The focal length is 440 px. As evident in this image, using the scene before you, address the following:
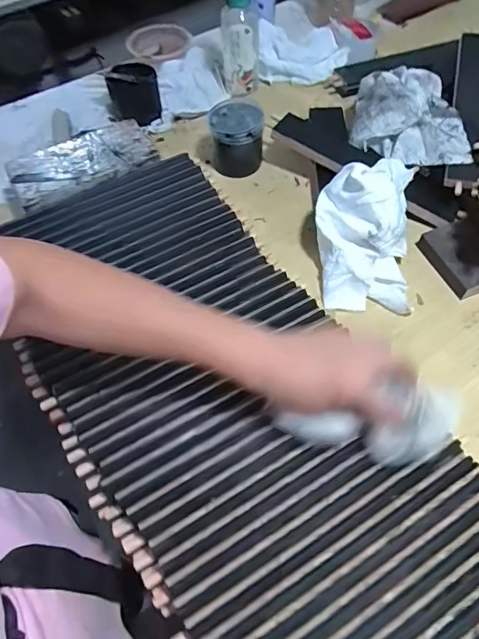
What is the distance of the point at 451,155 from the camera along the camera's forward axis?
2.013 feet

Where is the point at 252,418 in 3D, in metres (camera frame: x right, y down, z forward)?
(0.013, 0.096, 0.431)

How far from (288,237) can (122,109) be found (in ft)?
1.260

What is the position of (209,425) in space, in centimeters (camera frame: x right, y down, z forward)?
(-2.9, 10.2, 42.8)

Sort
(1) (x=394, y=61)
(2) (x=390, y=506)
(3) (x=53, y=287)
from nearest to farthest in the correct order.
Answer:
(3) (x=53, y=287) < (2) (x=390, y=506) < (1) (x=394, y=61)

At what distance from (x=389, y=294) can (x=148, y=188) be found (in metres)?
0.345

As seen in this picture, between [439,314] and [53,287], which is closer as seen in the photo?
[53,287]

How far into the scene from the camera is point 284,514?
387mm

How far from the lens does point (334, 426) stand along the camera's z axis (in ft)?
1.306

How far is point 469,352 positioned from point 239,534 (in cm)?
34.1

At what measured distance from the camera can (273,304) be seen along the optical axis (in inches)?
19.77

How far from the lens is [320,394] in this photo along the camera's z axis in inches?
14.89

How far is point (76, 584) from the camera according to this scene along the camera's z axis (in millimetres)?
374

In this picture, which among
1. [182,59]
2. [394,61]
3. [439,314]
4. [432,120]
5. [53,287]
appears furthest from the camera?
[182,59]

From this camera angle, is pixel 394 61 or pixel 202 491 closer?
pixel 202 491

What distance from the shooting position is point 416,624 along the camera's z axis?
13.55 inches

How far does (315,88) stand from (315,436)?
67.2 cm

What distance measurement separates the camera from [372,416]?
38.7 centimetres

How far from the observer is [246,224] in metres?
0.582

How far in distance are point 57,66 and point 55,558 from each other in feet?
4.859

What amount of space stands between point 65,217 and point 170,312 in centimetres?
30.6

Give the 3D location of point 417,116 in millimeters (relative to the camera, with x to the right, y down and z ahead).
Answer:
(249, -284, 623)

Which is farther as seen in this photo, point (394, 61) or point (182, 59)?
point (182, 59)
